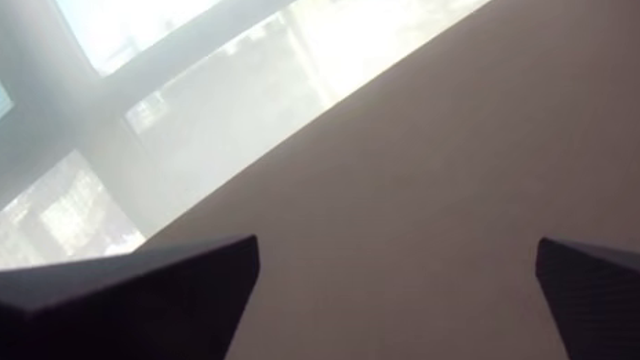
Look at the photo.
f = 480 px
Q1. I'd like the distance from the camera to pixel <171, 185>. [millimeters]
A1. 691 millimeters

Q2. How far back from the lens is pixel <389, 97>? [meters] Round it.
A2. 0.44 meters

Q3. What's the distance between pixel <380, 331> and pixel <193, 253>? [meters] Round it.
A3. 0.16 meters

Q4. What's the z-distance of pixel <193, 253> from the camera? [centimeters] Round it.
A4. 9 centimeters

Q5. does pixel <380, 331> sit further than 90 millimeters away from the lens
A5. Yes

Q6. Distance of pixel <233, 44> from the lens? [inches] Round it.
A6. 26 inches

